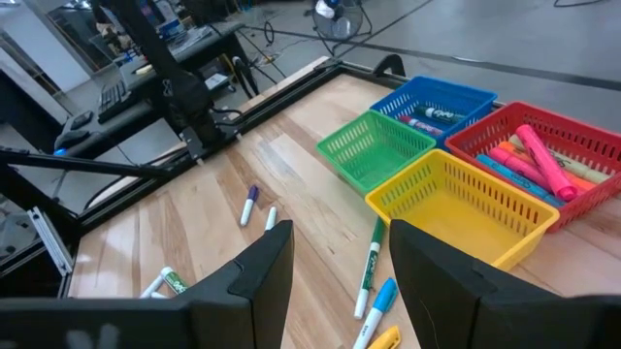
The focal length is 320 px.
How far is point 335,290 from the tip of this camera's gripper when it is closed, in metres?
0.275

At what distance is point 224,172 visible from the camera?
0.659 meters

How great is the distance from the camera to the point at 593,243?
0.290 meters

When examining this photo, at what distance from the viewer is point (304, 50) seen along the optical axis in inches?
144.29

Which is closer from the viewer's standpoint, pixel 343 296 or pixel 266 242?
pixel 266 242

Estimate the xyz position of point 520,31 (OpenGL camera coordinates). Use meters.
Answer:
(1.543, 1.066, -2.291)

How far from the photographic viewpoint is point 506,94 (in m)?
1.840

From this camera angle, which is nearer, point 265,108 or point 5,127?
point 265,108

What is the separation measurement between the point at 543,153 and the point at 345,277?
0.258 m

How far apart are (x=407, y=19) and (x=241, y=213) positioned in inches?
136.70

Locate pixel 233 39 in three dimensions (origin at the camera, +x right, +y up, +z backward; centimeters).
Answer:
(-28.7, 50.7, -115.9)

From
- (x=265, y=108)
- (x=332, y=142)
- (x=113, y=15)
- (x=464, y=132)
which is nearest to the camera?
(x=464, y=132)

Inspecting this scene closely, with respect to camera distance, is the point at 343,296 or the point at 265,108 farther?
the point at 265,108

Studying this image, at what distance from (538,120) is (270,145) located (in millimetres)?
462

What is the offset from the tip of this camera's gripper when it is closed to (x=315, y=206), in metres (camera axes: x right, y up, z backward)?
(-0.003, -0.028, -0.365)

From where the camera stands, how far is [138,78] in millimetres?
1057

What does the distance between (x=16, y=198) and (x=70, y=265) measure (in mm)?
164

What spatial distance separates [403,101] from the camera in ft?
1.742

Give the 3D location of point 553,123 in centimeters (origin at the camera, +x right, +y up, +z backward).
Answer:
(27.9, 6.0, -35.8)

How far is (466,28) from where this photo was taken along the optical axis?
8.757 feet

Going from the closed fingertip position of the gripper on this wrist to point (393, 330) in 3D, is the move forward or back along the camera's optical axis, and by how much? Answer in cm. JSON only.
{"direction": "forward", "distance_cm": 18.6}

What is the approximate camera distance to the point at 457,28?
2.725 metres

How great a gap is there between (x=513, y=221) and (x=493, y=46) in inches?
98.01

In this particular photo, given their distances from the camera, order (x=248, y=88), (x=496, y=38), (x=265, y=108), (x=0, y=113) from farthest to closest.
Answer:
(x=0, y=113) > (x=496, y=38) > (x=248, y=88) > (x=265, y=108)

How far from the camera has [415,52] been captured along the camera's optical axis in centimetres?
268.6

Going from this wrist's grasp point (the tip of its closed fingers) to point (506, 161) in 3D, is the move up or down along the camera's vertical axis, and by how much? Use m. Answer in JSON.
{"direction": "up", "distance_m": 0.036}

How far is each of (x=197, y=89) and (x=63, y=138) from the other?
68.6 centimetres
